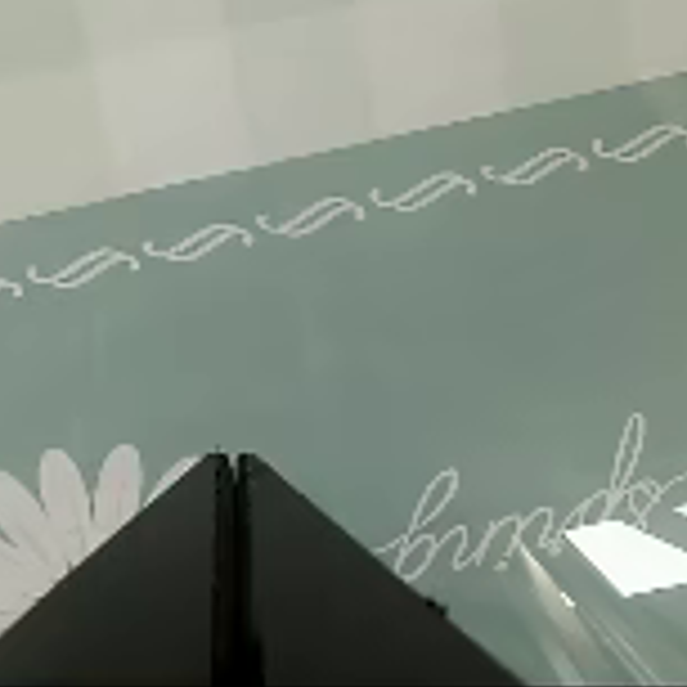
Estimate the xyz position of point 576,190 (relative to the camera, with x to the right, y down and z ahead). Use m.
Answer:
(0.071, -0.047, 0.338)

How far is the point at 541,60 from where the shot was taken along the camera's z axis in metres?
0.325

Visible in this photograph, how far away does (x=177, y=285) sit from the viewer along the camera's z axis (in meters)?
0.321

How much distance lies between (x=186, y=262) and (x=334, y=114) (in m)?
0.062

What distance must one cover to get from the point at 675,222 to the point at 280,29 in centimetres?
13.8

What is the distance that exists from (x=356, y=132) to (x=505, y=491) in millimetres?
129

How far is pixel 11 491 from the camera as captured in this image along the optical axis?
329 millimetres

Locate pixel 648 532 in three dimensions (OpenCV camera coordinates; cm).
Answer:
(10.3, 6.4, 37.7)

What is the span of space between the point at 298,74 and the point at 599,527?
0.182m

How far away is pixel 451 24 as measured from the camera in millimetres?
316

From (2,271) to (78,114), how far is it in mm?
51

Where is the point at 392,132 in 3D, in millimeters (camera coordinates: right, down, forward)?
(15, -63, 322)

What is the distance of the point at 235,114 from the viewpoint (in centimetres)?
31.1

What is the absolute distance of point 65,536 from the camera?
13.26 inches

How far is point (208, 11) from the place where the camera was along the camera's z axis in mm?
301

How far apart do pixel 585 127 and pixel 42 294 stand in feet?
0.561

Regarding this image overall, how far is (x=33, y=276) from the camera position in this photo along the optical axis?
312mm

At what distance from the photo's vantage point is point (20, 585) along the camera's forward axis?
0.338 metres
